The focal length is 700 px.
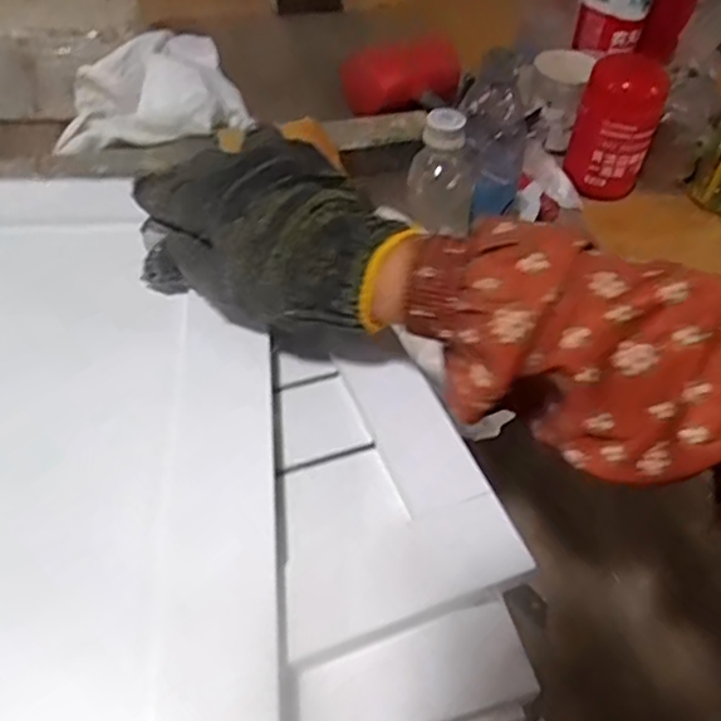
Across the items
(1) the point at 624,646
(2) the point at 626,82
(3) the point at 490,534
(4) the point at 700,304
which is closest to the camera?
(4) the point at 700,304

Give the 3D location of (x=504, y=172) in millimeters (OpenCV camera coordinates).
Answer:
(128, -163, 619)

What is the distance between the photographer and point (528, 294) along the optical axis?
0.283m

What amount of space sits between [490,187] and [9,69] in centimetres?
52.6

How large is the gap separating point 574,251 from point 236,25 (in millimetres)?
891

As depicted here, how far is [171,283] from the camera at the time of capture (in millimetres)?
366

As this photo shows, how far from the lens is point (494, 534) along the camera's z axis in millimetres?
297

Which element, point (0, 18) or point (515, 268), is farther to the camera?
point (0, 18)

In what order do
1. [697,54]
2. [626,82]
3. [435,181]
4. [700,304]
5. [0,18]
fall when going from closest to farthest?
[700,304] → [435,181] → [626,82] → [0,18] → [697,54]

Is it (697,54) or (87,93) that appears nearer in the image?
(87,93)

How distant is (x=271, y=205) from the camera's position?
31.6cm

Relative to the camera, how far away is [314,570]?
0.947ft

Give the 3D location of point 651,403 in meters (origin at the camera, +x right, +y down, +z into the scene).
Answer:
(0.122, 0.018, 0.284)

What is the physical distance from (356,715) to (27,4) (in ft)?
2.769

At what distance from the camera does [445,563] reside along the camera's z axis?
29.1 cm

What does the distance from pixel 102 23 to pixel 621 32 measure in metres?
0.610

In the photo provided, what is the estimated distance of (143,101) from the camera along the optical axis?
0.762 metres

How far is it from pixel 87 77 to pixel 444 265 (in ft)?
2.051

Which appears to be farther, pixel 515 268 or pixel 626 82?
pixel 626 82

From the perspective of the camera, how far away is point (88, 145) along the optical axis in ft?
2.377

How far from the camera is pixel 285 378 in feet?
1.189

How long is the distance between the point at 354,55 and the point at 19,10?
37.5cm

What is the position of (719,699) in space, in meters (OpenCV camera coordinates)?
(0.225, 0.212, 0.408)
